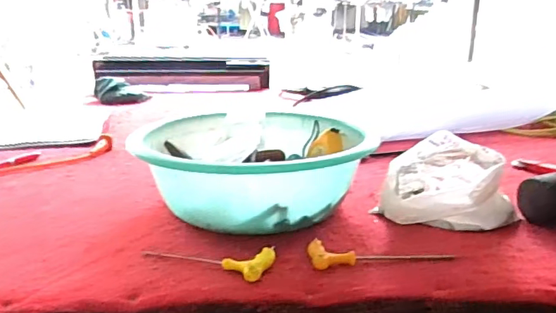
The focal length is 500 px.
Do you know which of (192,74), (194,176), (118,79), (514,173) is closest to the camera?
(194,176)

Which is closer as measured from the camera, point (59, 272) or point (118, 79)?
point (59, 272)

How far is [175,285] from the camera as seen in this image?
0.483 m

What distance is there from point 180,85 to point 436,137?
1.057 meters

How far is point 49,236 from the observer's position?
0.597 meters

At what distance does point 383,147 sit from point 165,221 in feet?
1.509

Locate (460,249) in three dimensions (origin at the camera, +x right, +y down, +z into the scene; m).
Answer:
(0.201, 0.102, 0.552)

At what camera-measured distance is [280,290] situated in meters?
0.480

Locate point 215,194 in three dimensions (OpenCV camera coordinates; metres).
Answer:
(-0.070, 0.043, 0.558)

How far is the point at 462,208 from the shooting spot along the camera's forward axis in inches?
20.76

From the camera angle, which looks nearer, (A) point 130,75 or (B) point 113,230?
(B) point 113,230

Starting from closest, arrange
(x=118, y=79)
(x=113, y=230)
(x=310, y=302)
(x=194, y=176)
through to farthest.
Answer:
1. (x=310, y=302)
2. (x=194, y=176)
3. (x=113, y=230)
4. (x=118, y=79)

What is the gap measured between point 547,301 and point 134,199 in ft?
1.693

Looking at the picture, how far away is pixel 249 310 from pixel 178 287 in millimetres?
71

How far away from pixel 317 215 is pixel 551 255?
25.2 centimetres

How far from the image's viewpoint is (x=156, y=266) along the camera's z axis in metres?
0.523

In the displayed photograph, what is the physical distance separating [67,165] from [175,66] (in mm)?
838

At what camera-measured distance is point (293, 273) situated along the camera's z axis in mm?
503

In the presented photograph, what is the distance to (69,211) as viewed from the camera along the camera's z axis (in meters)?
0.668

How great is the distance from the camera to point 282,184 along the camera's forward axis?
0.557m

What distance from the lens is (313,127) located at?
775mm

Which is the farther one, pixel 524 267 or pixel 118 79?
pixel 118 79

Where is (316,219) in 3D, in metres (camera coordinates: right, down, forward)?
(0.046, 0.074, 0.590)
